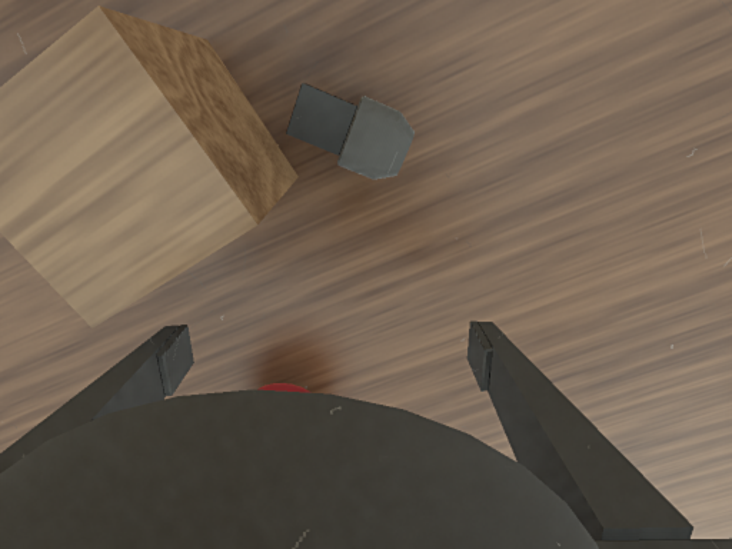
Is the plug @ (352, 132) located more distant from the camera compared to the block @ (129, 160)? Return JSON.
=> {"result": true}
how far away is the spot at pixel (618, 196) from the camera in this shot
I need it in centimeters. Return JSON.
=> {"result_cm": 15}
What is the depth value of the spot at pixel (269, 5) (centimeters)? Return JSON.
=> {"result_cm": 13}
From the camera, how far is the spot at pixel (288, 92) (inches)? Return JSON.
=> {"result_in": 5}
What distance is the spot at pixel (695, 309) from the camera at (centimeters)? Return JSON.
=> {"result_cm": 16}
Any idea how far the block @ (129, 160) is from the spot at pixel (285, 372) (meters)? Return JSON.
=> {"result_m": 0.11}
